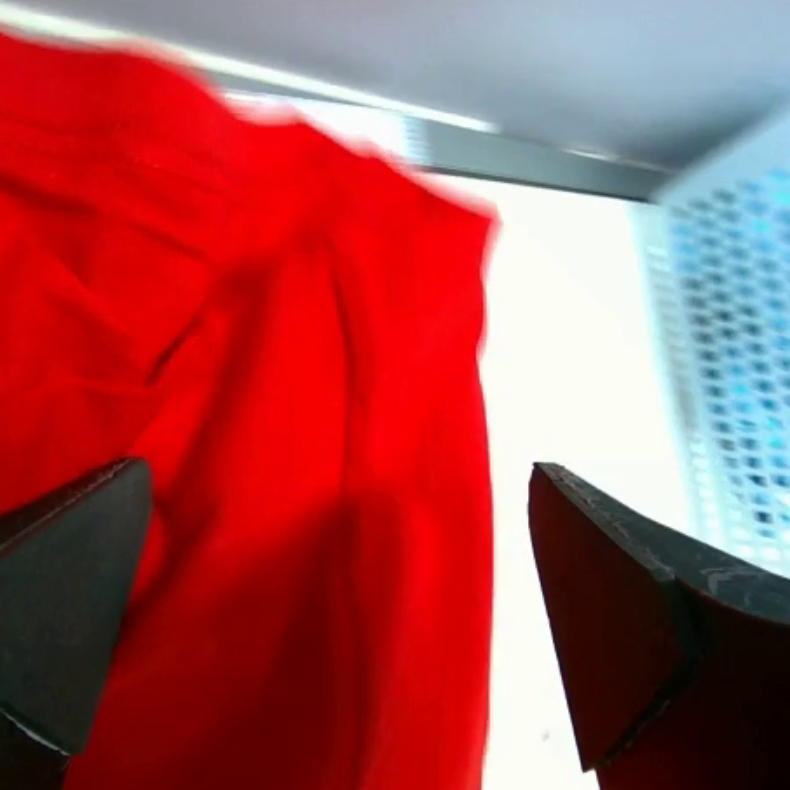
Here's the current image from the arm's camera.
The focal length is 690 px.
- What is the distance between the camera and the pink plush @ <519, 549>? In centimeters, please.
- not in view
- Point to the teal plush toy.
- not in frame
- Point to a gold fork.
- no gold fork in this image
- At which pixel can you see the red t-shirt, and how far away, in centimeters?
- <164, 323>, 17 cm
